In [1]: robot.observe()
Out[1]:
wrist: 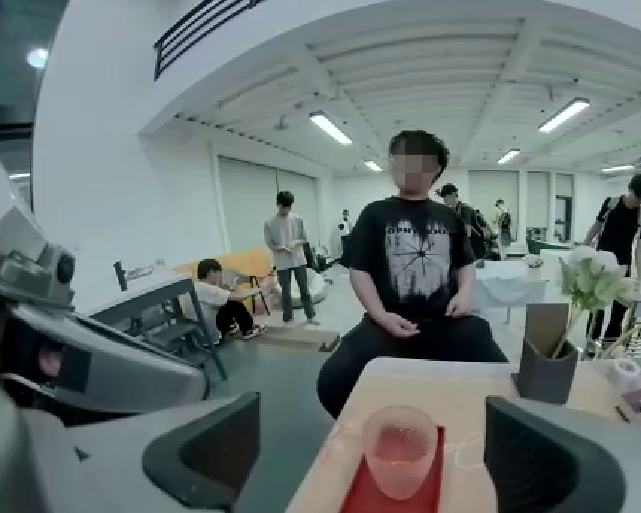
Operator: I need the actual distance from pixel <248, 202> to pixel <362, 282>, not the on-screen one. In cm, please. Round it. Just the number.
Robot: 326
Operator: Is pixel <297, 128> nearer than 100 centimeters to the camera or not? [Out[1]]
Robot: no
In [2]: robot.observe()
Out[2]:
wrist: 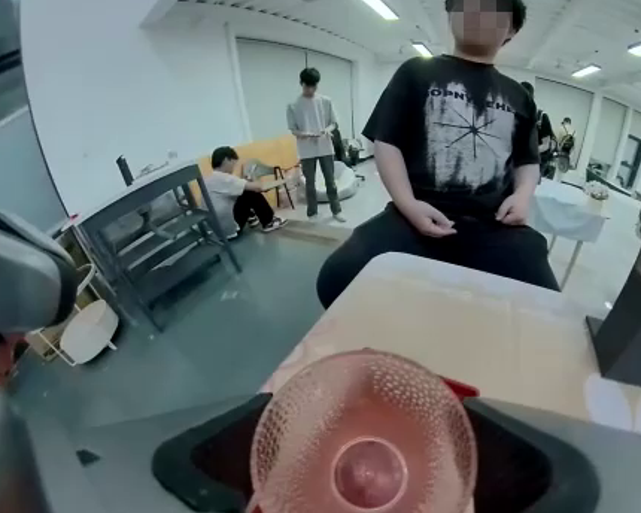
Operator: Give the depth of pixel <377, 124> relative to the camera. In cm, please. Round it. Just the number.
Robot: 59
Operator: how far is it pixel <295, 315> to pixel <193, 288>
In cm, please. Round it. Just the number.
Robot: 87
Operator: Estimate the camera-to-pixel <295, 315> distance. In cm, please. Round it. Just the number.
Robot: 120
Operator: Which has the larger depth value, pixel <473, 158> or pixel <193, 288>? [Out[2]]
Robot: pixel <193, 288>
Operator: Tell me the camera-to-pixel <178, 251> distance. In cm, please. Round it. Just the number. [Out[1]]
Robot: 263
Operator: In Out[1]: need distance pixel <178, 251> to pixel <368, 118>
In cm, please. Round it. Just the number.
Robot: 307
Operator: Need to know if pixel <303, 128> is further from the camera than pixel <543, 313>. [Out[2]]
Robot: yes
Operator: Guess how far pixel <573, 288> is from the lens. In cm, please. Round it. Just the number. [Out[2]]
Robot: 111
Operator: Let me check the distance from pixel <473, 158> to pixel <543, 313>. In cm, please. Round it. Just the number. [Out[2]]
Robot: 46
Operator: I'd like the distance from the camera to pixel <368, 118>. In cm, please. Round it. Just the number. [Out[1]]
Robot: 301
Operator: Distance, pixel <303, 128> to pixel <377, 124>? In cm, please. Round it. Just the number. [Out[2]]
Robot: 168
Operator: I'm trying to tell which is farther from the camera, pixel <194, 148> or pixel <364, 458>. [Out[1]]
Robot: pixel <194, 148>
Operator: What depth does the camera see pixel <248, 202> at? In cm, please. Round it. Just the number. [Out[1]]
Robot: 363
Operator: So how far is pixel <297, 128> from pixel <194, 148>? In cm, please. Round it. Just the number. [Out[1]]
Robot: 145
